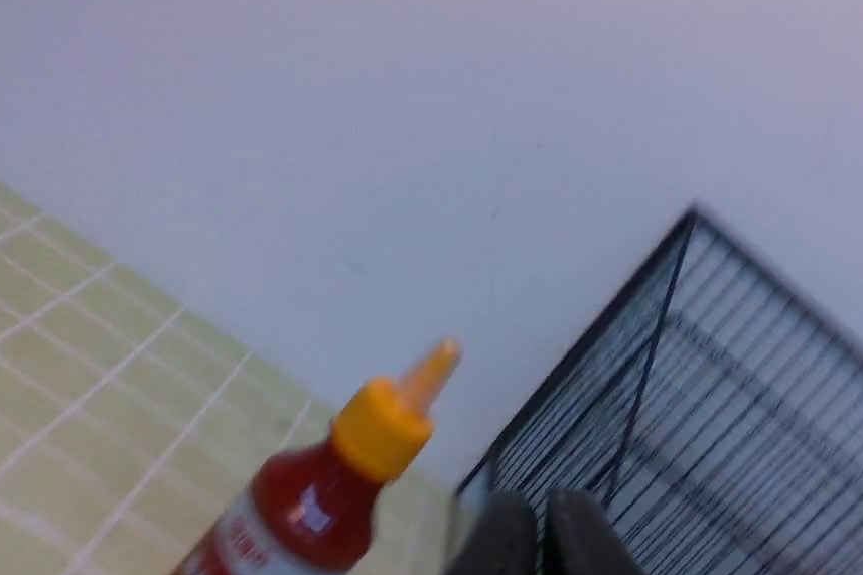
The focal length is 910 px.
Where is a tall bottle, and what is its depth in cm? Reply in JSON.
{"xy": [290, 537], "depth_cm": 32.0}
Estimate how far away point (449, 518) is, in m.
0.535
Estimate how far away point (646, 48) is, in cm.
52.8
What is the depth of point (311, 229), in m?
0.572
